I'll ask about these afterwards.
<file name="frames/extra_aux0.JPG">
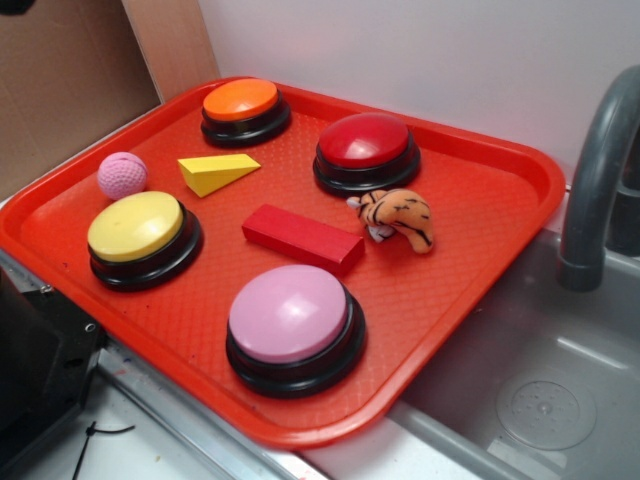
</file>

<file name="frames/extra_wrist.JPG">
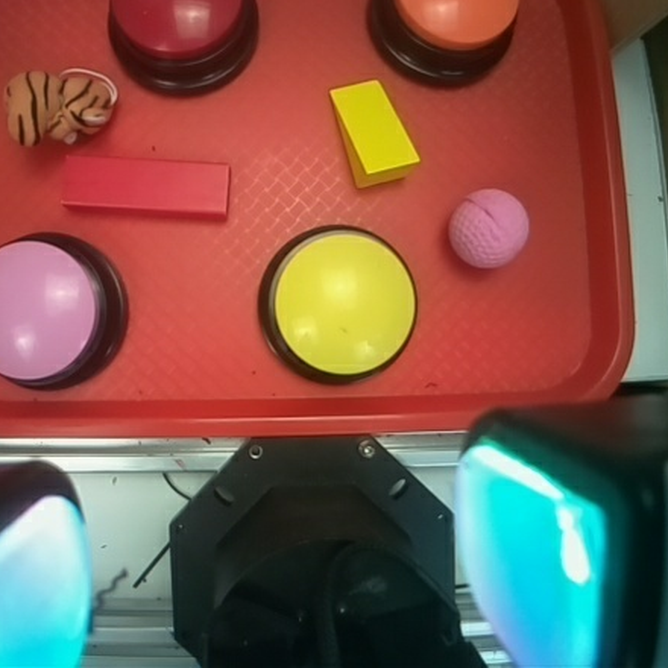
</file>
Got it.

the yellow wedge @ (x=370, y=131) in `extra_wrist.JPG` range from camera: 0.275 m
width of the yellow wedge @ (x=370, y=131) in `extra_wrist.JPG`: 0.033 m
